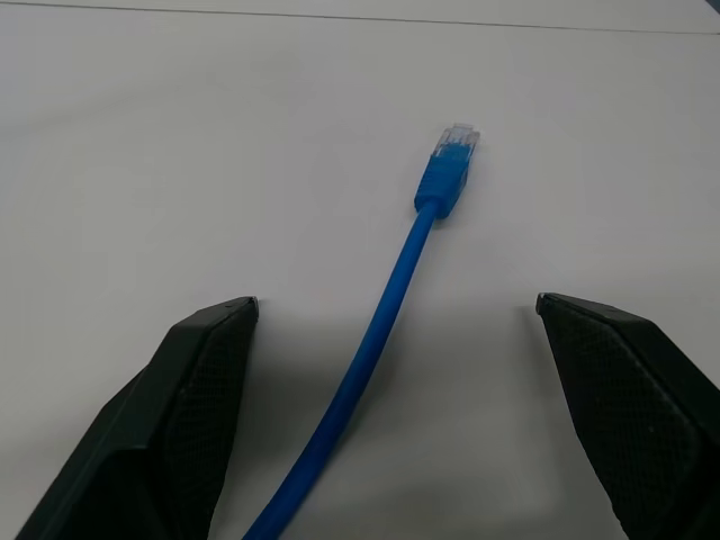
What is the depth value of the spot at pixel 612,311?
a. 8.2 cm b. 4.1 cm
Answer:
a. 8.2 cm
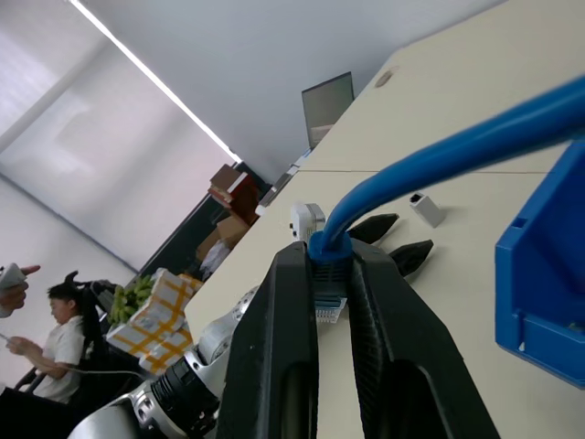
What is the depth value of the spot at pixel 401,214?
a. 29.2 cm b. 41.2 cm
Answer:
b. 41.2 cm
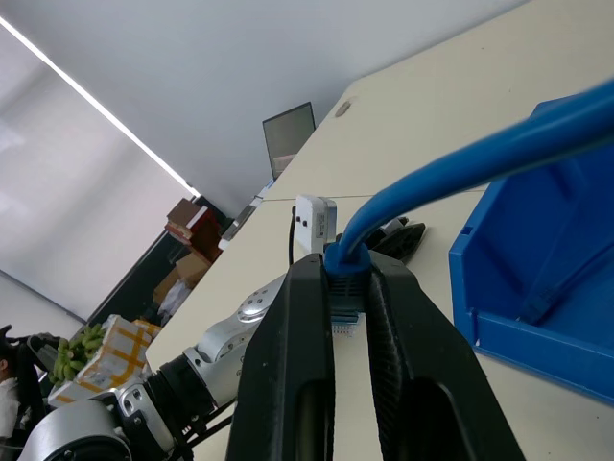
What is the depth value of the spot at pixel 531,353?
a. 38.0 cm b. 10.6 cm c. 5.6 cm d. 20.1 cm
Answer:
d. 20.1 cm
